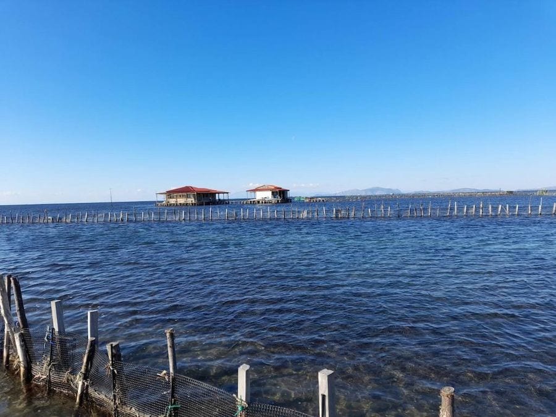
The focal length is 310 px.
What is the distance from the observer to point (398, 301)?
40.4 ft

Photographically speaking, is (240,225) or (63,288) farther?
(240,225)

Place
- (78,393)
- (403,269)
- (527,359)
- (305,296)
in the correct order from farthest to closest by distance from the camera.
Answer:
(403,269), (305,296), (527,359), (78,393)

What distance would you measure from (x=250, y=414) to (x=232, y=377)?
7.72 ft

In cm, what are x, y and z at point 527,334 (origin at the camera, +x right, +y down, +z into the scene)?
(751, 379, 928)

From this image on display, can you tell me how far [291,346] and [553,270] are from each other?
15979 mm

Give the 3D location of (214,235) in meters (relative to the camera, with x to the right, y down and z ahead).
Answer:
(-7.31, 3.04, 35.31)

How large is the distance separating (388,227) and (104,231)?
1461 inches

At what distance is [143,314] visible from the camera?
11477mm

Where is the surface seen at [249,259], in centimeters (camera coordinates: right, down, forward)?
(-197, 352, 2119)

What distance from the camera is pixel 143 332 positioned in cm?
1004

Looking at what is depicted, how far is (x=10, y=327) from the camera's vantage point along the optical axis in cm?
814

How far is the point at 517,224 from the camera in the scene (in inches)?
1499

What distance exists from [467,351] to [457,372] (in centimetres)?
122

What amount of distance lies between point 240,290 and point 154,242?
1920cm

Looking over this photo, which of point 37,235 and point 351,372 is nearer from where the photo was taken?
point 351,372

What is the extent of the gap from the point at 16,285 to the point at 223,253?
15.9 metres

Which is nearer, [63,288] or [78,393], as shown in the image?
[78,393]

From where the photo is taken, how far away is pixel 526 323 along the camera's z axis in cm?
1007

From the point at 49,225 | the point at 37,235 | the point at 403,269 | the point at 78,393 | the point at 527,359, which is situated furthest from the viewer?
the point at 49,225

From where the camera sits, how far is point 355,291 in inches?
541

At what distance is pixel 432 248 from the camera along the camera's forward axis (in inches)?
930

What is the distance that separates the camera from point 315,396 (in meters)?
6.77
